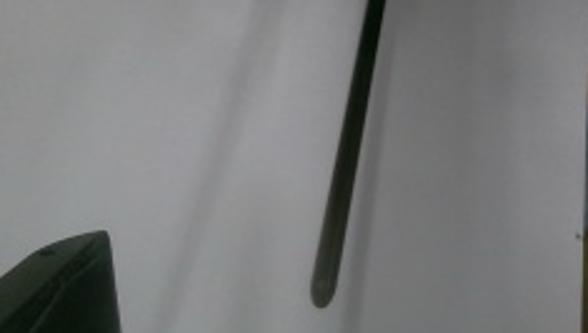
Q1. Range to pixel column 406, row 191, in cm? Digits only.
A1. 21.0

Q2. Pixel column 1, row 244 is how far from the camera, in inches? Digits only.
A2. 7.2

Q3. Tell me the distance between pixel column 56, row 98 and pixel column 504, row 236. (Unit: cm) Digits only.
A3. 17.9

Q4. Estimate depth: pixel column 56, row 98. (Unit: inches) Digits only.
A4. 8.3

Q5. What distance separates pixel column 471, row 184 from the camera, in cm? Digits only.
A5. 21.5

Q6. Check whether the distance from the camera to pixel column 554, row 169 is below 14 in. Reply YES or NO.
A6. YES

